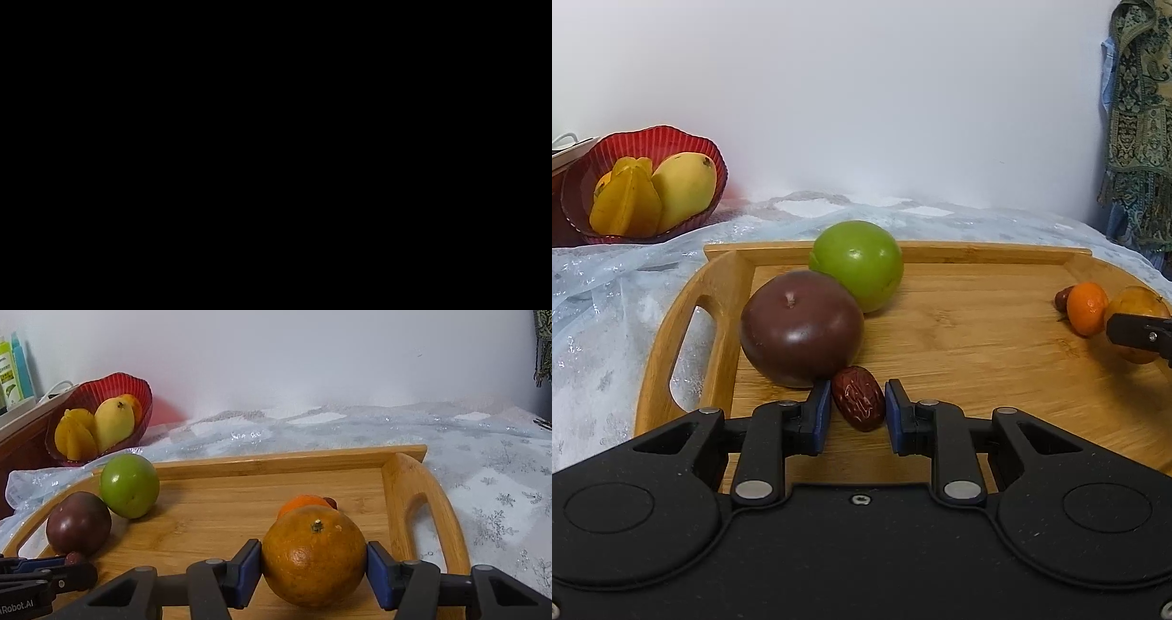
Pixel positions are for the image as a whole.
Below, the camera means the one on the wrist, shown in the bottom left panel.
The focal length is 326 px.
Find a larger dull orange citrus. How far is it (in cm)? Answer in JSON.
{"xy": [314, 559], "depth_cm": 12.3}
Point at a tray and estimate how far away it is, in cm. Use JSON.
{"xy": [231, 521], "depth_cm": 25.2}
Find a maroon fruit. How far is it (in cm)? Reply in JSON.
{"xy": [79, 523], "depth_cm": 21.0}
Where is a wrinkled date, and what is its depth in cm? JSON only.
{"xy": [74, 559], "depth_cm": 18.9}
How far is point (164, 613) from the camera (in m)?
0.168
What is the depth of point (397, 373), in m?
0.549
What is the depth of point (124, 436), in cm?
44.5
